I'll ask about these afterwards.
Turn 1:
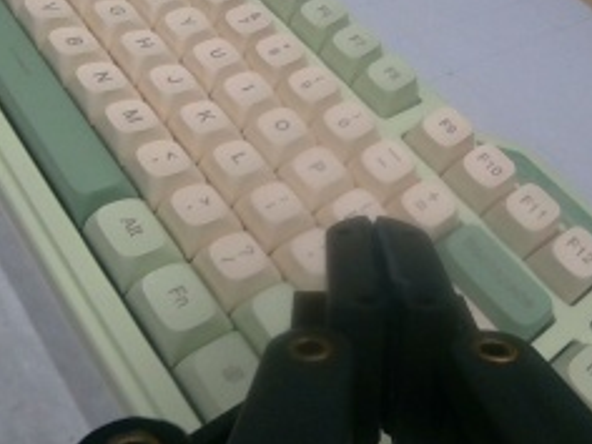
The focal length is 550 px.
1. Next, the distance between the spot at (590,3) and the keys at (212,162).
31.4 cm
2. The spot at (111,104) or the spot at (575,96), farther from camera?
The spot at (575,96) is farther.
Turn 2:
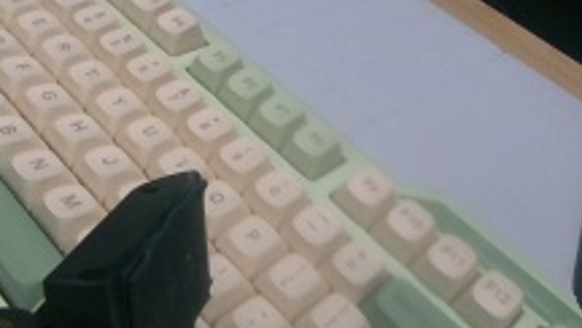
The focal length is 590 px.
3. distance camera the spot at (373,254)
About 18.8 cm from the camera.
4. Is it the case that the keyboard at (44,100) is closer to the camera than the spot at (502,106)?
Yes.
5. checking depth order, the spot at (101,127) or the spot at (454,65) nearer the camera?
The spot at (101,127) is nearer the lens.
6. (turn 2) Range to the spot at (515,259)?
Somewhere near 20.6 cm.
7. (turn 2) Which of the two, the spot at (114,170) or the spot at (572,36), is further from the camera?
The spot at (572,36) is more distant.
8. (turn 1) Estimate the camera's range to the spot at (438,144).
17.4 cm or so.
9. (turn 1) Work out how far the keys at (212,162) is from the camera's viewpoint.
16.0 cm or so.
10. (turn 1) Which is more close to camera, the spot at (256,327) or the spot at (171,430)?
I'd say the spot at (171,430).
